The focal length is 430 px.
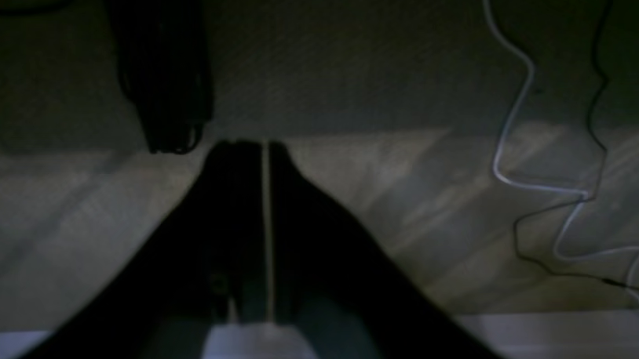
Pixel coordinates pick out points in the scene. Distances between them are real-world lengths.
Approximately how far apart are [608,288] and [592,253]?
8.22 inches

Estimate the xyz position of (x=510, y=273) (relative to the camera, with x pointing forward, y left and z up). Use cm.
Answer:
(117.0, -48.6, -24.7)

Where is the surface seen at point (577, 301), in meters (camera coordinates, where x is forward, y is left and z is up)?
(1.305, -0.724, -0.350)

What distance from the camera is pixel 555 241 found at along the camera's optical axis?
109.2 centimetres

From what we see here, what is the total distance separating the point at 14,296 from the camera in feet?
3.272

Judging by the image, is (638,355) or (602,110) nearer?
(602,110)

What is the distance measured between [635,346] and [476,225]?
30.49 inches

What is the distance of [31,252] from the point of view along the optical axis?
897mm

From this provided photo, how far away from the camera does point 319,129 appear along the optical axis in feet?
2.534

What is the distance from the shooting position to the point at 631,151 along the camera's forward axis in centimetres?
91.2

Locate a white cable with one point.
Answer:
[509,120]

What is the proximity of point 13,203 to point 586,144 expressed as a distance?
3.679 ft

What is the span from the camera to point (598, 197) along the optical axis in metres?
0.999

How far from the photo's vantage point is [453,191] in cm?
92.9

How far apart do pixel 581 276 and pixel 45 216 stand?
132.0cm

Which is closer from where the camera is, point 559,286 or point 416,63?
point 416,63

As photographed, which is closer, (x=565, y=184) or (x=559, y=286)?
(x=565, y=184)

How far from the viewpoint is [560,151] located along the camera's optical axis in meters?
0.890
